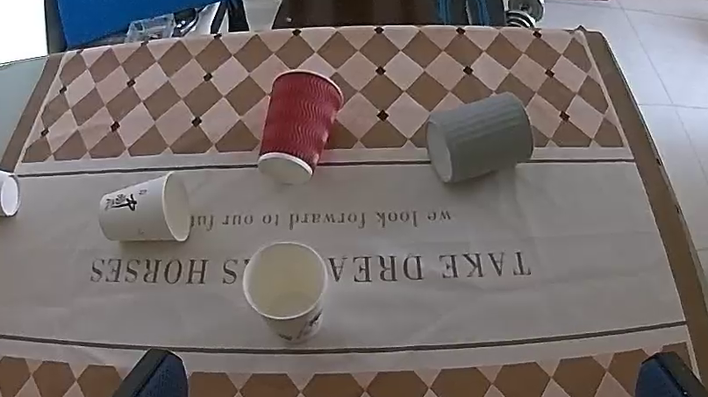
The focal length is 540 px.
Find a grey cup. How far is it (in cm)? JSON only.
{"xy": [478, 138], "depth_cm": 58.3}
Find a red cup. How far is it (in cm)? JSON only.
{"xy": [297, 125], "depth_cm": 58.5}
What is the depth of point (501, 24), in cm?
179.2
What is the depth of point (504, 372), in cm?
51.1
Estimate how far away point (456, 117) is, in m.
0.588
